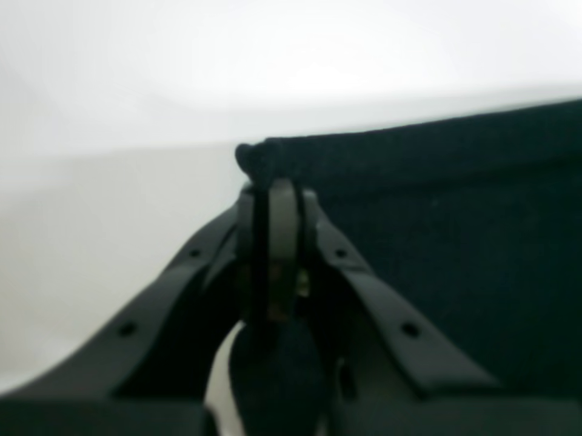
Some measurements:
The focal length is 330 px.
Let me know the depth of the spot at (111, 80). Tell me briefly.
161 mm from the camera.
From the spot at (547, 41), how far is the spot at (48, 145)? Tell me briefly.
Straight line: 261 mm.
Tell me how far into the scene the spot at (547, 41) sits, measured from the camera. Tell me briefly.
Maybe 175 mm.
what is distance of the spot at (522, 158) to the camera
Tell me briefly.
Roughly 166 mm.
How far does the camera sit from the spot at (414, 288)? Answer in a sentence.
The camera is 160 mm from the spot at (414, 288).
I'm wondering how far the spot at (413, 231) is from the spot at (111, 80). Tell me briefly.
About 167 mm, straight-line.
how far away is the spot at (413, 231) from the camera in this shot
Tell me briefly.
Maybe 160 mm.
